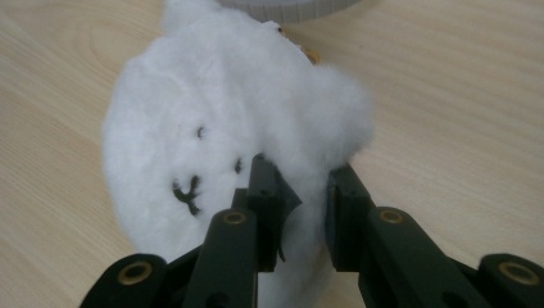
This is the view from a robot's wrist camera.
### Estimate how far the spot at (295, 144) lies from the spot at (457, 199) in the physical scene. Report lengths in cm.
I get 10.0cm.

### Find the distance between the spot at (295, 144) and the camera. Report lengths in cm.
The depth is 9.3cm.

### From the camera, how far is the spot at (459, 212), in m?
I'd say 0.137m.

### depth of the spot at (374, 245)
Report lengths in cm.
It's about 6.4cm away.

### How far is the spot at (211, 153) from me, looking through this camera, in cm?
About 11.8cm from the camera.

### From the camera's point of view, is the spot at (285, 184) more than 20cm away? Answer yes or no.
No

